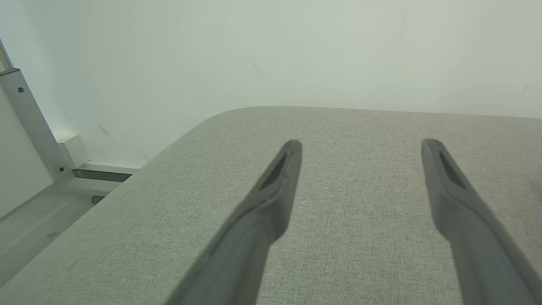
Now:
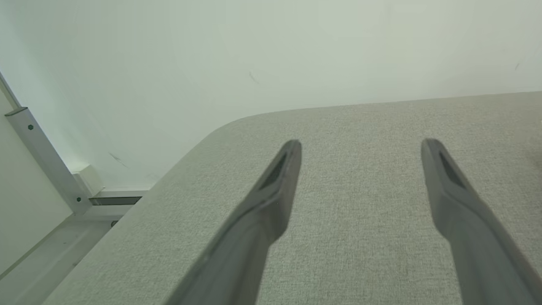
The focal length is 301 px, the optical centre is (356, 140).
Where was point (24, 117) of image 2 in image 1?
[16, 79]
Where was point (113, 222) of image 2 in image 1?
[94, 198]
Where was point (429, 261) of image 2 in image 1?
[422, 293]
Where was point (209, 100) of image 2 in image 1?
[209, 85]
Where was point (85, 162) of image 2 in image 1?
[72, 131]
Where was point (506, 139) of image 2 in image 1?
[512, 168]
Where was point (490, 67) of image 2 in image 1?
[498, 88]
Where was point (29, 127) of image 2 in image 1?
[19, 90]
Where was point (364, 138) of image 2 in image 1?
[365, 148]
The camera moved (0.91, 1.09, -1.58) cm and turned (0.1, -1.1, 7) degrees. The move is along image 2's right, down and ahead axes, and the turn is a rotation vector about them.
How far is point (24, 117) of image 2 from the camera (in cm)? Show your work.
In image 1: (16, 79)
Lens distortion: too large to triangulate
Depth ≈ 77.1 cm
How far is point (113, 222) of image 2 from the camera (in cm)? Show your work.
In image 1: (94, 198)
Lens distortion: too large to triangulate
Depth ≈ 87.9 cm
